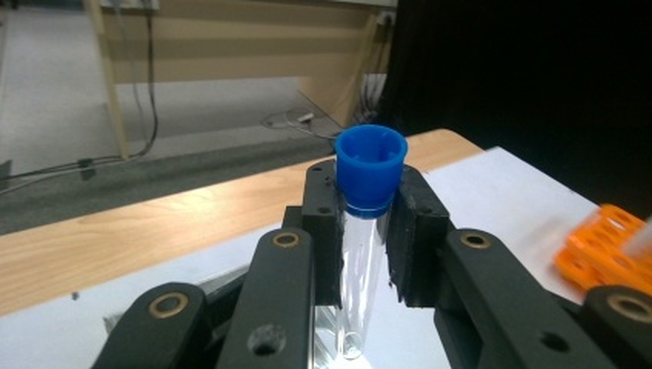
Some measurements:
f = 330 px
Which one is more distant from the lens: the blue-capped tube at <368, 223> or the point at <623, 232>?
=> the point at <623, 232>
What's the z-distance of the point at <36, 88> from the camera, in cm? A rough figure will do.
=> 175 centimetres
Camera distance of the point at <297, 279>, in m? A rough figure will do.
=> 0.06 metres
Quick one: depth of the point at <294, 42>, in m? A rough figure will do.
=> 1.52 metres
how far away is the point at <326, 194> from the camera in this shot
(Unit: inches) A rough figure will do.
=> 3 inches
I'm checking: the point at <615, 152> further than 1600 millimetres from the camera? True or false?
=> false
